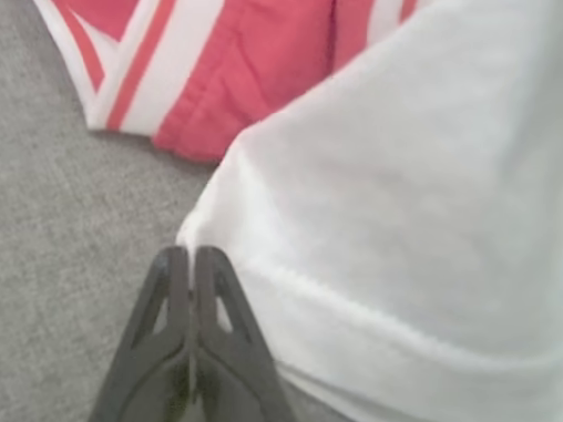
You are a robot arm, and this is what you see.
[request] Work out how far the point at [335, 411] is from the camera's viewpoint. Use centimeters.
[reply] 10.7 cm
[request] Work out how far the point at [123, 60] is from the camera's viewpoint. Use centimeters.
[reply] 12.1 cm
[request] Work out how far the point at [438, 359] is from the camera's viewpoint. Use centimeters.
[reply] 10.1 cm
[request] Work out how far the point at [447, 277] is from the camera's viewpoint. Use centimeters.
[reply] 9.8 cm
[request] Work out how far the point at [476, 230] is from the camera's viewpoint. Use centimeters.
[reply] 9.5 cm
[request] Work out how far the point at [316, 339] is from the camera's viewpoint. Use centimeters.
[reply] 10.4 cm
